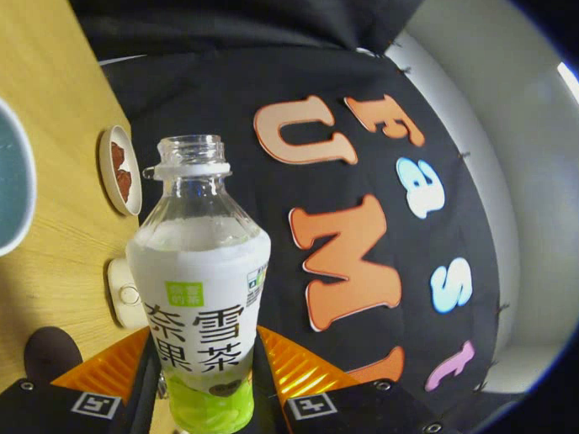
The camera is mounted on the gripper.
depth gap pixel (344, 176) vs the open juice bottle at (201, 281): 62 centimeters.
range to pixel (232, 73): 70 centimeters.
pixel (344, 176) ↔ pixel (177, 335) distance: 66 centimeters.
